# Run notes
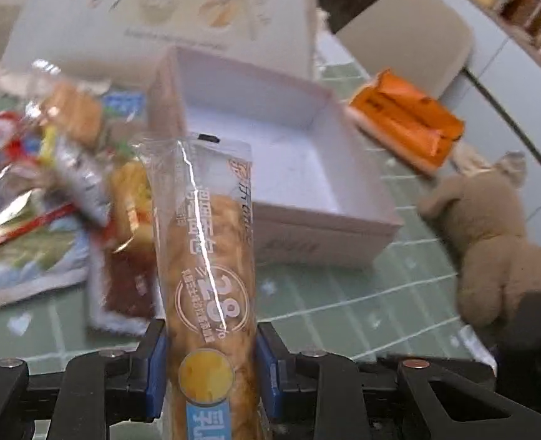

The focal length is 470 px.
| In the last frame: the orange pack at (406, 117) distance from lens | 60.1 cm |
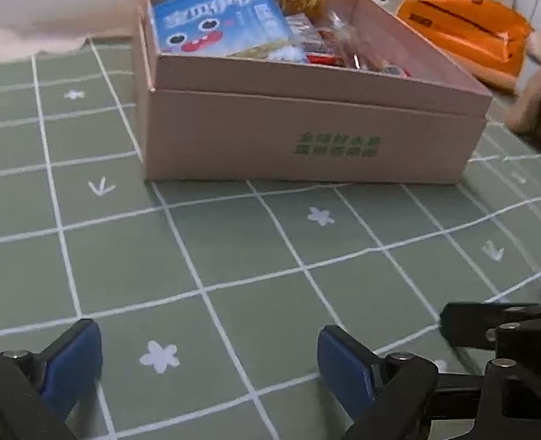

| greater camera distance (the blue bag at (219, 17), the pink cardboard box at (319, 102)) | the blue bag |
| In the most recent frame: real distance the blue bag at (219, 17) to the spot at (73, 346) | 22.8 cm |
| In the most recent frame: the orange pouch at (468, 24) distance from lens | 44.4 cm |
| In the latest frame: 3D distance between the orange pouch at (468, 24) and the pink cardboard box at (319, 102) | 33.6 cm |
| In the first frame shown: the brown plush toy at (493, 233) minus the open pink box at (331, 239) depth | 9.3 cm |
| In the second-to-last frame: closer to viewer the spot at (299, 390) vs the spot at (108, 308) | the spot at (299, 390) |
